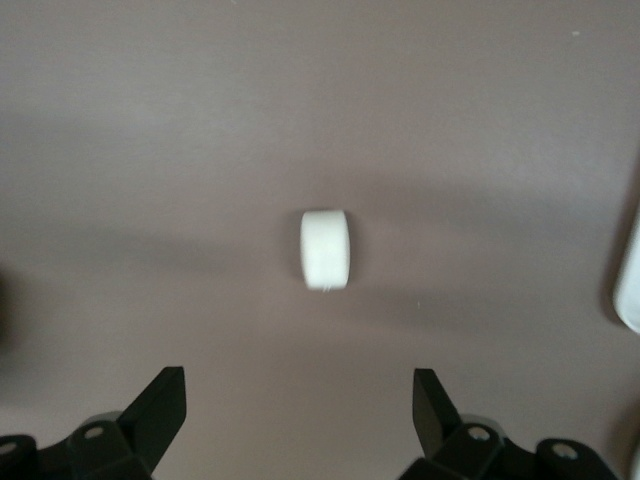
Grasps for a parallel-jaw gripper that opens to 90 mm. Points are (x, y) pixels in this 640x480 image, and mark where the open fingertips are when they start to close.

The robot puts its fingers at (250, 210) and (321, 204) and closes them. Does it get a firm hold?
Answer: No

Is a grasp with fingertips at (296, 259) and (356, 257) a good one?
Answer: Yes

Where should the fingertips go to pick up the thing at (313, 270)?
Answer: [[290, 248], [360, 245]]

